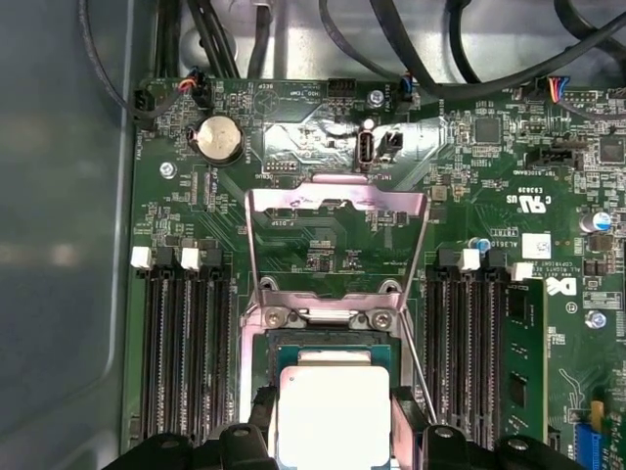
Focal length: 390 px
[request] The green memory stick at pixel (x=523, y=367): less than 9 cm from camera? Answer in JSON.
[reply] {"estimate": false}
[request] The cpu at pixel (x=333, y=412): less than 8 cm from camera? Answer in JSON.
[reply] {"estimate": false}
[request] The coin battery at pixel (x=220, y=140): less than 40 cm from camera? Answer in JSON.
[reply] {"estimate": true}
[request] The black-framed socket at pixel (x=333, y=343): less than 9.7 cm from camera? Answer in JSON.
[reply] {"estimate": false}
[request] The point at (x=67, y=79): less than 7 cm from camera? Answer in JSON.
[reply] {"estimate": false}
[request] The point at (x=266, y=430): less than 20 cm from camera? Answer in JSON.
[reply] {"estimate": true}
